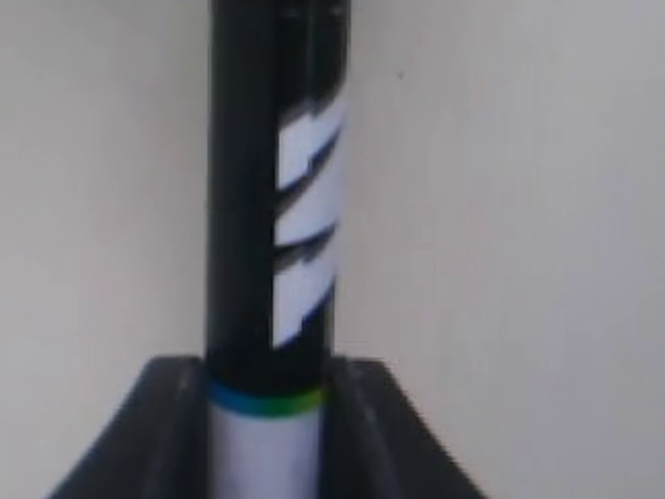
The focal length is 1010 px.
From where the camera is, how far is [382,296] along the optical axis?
0.151 metres

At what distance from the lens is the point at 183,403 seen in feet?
0.335

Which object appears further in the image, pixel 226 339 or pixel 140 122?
pixel 140 122

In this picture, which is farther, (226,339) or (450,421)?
(450,421)

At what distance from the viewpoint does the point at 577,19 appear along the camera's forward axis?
0.470 feet

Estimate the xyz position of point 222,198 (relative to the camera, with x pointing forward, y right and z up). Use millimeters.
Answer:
(98, -11, 5)

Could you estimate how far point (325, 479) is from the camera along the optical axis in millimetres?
110

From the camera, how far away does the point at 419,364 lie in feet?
0.506

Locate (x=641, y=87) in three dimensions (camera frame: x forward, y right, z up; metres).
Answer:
(0.147, 0.044, 0.023)

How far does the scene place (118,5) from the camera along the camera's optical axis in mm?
137

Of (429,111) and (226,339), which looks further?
(429,111)

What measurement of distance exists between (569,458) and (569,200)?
4.0cm

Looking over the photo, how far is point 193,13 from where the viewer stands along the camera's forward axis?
138 millimetres

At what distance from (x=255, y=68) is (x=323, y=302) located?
0.99 inches

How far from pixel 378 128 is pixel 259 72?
0.055 m

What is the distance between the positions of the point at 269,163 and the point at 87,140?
0.184 feet

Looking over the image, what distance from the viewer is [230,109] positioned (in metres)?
0.094

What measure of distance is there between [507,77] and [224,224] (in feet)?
0.203

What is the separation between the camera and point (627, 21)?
14.4cm

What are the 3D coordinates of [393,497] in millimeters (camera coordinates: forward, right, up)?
(88, 5, -21)

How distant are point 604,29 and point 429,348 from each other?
5.2 cm
